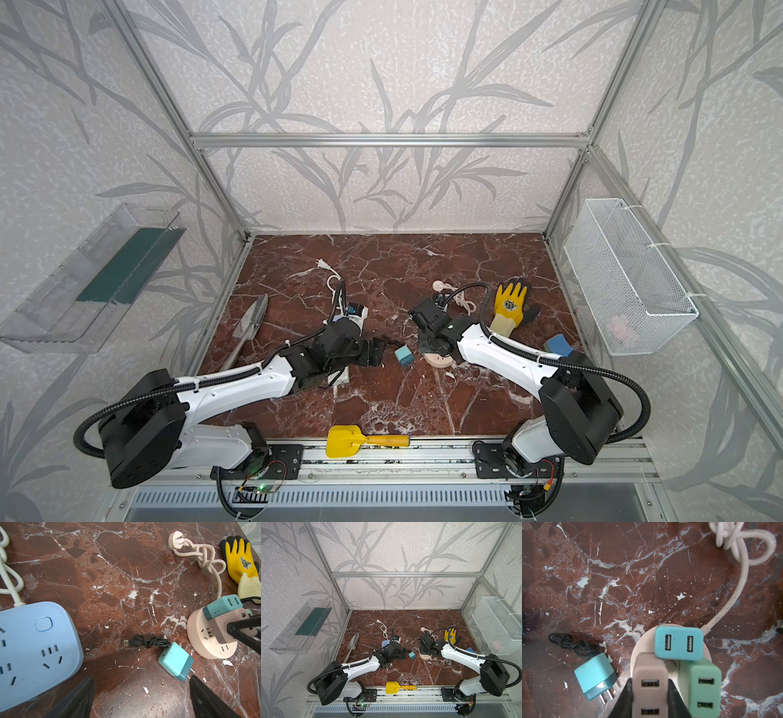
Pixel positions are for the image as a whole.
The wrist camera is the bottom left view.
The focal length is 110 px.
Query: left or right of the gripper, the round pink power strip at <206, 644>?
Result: From what I can see, right.
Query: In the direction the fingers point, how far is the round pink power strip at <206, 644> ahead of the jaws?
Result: Roughly 97 mm.
